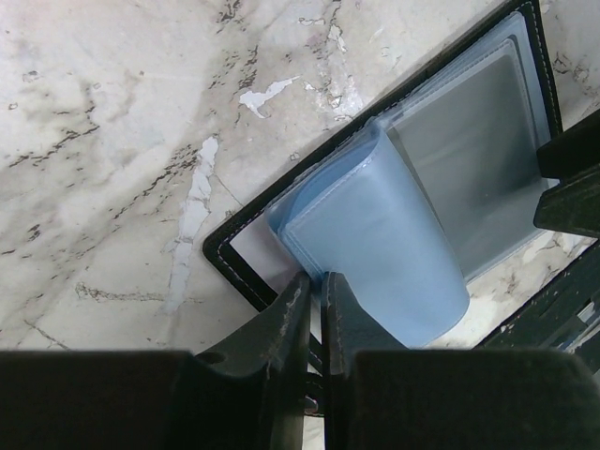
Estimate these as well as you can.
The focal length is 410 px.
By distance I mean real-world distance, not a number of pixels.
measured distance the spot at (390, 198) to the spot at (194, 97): 70 mm
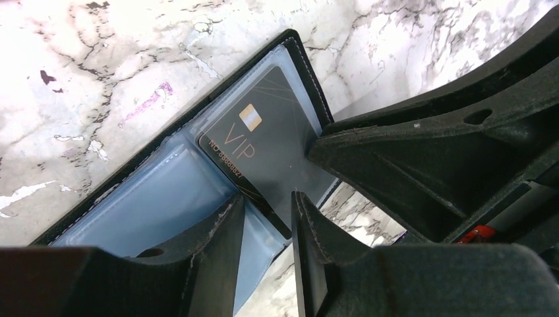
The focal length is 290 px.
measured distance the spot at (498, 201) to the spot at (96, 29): 167 mm
